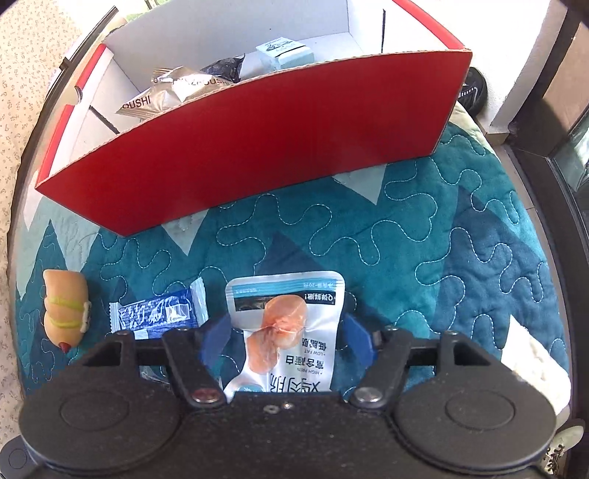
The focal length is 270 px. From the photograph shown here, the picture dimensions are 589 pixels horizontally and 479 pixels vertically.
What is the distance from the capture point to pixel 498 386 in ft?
0.168

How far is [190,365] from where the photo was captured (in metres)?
0.068

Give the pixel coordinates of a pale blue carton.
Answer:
(285, 53)

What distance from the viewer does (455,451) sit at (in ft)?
0.117

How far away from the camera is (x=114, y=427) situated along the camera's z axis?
0.127ft

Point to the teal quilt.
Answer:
(423, 240)

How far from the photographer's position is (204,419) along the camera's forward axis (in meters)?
0.048

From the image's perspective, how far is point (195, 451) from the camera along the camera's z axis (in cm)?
3.9

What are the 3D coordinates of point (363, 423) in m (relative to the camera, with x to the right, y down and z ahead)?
(0.014, 0.035, 0.049)

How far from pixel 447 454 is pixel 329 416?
2.6cm

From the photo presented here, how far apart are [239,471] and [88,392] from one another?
43mm

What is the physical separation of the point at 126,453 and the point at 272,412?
0.106 ft

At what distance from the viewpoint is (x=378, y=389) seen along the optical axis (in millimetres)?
59

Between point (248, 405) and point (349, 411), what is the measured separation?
0.022m

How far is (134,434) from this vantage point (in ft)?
0.127

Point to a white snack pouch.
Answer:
[285, 332]

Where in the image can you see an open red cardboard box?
(258,162)

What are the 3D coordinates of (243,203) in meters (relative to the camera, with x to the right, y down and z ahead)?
(-0.044, -0.040, 0.215)
